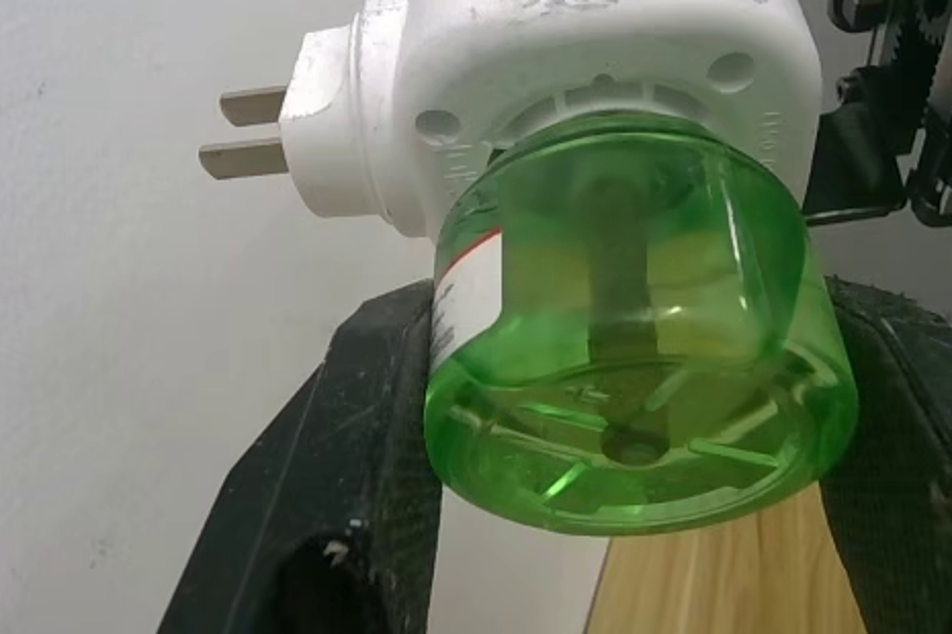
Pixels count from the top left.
[request] For a 8 centimetres opening, is the green bottle narrow enough? True or false?
[reply] true
[request] Can you measure the metal prong at (258, 158) to the green bottle at (641, 375)?
[reply] approximately 6.3 centimetres
[request] Depth of the metal prong at (258, 158) from the viewer?
[reply] approximately 10.5 centimetres
[request] Estimate the camera's range to the green bottle.
[reply] approximately 6.8 centimetres
